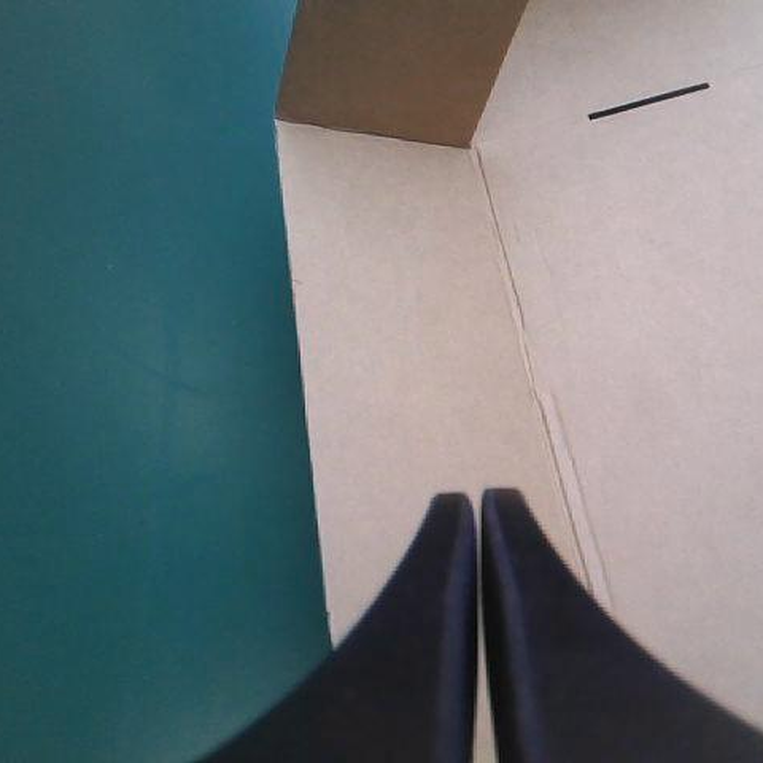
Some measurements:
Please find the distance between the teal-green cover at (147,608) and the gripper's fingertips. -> 26.0 cm from the fingertips.
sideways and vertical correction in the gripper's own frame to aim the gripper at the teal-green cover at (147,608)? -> Move 13.3 cm left and 14.7 cm down.
